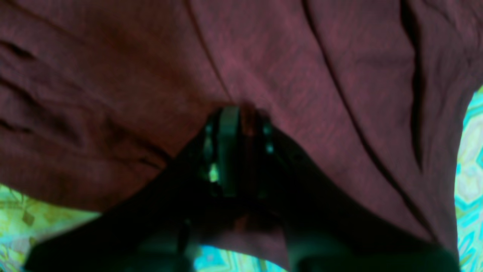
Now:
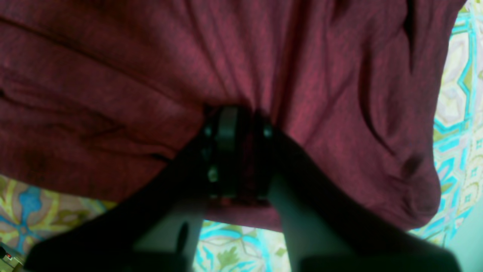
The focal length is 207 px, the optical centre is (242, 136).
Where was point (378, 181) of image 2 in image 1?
hidden
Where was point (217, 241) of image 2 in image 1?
out of view
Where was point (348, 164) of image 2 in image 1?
hidden
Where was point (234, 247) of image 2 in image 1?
out of view
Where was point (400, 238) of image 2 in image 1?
on the gripper
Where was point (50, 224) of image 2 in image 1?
out of view
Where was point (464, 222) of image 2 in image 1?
out of view
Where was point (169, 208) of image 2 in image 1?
on the gripper
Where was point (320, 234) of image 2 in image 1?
on the gripper
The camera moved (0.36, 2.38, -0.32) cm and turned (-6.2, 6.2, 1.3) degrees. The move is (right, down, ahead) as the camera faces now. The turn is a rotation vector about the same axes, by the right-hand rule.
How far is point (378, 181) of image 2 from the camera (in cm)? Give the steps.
Same point in image 1: hidden, so can't triangulate
Estimated depth ≈ 13.7 cm
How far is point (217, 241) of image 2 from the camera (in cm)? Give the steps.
Same point in image 1: out of view, so can't triangulate
Estimated depth ≈ 14.2 cm
